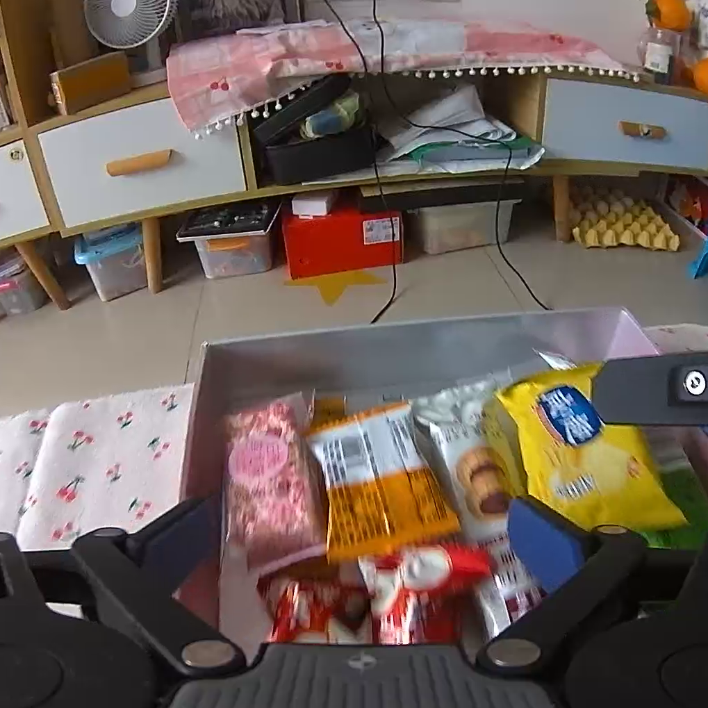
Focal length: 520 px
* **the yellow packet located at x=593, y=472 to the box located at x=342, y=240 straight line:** 82 cm
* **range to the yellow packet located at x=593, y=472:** 18 cm
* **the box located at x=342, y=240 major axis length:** 22 cm
